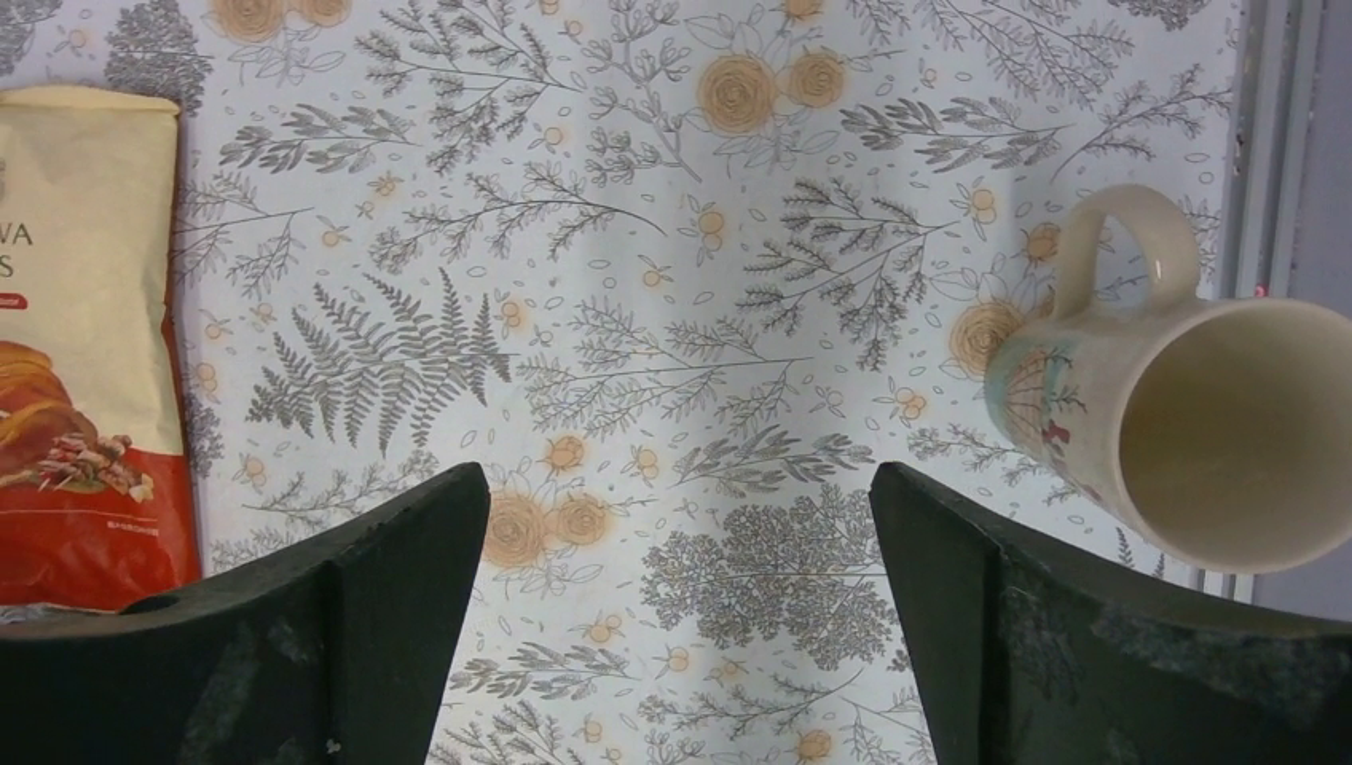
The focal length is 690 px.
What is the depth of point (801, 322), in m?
0.363
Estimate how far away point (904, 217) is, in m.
0.353
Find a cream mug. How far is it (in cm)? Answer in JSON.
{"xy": [1188, 423], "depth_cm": 30.4}
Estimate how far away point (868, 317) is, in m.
0.361
